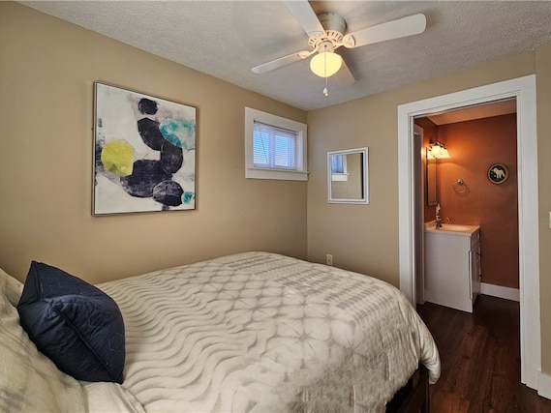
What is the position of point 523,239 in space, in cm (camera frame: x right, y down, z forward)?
(178, 24, 191)

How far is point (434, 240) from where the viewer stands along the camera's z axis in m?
3.29

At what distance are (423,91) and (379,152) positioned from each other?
64 centimetres

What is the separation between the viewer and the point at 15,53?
1455 mm

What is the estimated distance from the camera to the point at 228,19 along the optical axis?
5.21 feet

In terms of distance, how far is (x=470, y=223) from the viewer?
3748mm

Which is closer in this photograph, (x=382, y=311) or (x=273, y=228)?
(x=382, y=311)

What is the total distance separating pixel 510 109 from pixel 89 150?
4.47 metres

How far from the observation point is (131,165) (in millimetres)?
1850

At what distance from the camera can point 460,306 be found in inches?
121

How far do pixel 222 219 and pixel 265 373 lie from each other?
171 cm

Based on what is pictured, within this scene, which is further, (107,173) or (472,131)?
(472,131)

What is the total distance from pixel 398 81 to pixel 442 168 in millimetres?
2169

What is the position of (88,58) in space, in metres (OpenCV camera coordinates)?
(-1.18, -0.93, 1.69)

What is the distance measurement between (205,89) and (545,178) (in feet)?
8.59

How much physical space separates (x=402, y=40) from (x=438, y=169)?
279 centimetres

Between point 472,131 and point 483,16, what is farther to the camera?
point 472,131

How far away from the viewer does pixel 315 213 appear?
327 centimetres

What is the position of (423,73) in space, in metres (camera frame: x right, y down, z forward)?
(1.26, -1.13, 2.26)

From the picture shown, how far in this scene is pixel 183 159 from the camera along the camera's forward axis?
2.12 metres

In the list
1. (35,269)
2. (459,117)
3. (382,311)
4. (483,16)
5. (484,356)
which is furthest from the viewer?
(459,117)

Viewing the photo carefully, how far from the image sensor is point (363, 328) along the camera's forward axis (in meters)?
1.16

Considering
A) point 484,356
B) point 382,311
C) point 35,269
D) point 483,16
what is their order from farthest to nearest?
1. point 484,356
2. point 483,16
3. point 382,311
4. point 35,269
